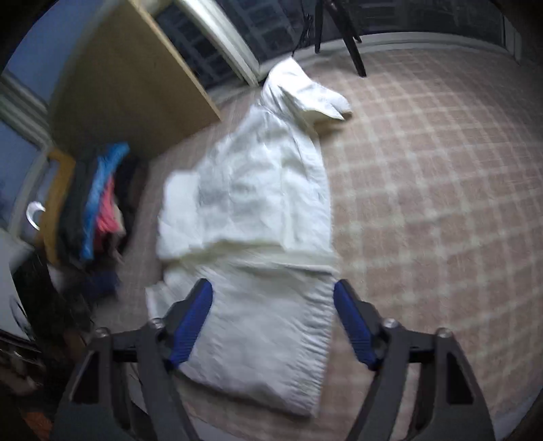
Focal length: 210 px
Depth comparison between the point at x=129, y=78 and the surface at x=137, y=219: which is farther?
the surface at x=137, y=219
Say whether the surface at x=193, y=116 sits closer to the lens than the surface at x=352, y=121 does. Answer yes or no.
no
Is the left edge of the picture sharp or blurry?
Blurry
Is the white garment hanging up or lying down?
The white garment is lying down on a flat surface.
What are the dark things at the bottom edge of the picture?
Black gripper fingers
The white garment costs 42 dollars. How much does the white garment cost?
42 dollars
